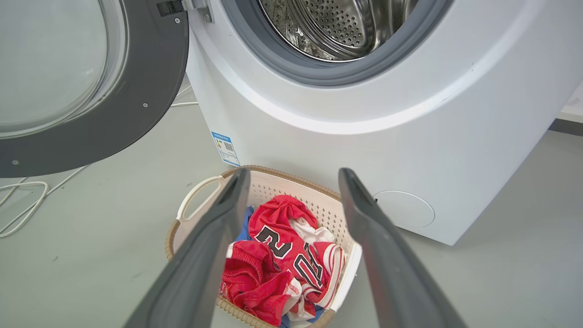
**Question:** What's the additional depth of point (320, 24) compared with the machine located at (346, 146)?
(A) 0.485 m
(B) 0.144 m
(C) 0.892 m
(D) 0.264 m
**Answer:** D

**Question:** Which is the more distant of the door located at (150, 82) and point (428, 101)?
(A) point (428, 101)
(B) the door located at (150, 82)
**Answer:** B

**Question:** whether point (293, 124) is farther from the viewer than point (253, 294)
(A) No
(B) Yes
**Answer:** B

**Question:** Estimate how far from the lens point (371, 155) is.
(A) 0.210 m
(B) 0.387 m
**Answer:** B

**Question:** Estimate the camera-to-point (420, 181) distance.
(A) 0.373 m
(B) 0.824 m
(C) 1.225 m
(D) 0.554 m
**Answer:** A

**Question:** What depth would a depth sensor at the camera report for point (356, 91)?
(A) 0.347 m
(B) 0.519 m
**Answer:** A

